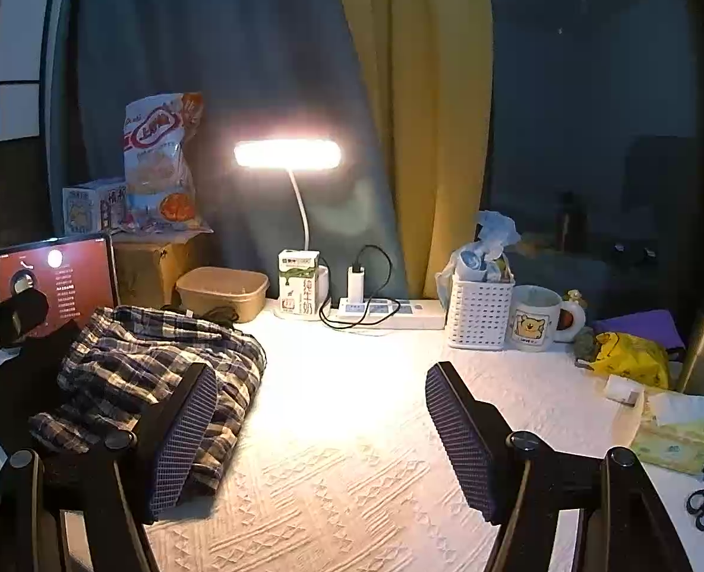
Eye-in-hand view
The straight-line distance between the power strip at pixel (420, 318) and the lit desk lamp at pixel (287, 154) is 346 millimetres.
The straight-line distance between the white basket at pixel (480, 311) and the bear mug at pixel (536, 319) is 95 millimetres.
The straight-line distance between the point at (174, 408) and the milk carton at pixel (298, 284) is 550 millimetres.
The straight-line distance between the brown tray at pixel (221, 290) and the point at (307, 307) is 157 millimetres.
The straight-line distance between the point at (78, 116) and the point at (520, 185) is 1039 millimetres.
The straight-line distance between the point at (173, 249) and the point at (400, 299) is 431 millimetres.
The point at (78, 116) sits 602 millimetres from the camera.
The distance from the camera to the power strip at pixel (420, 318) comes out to 627 millimetres.
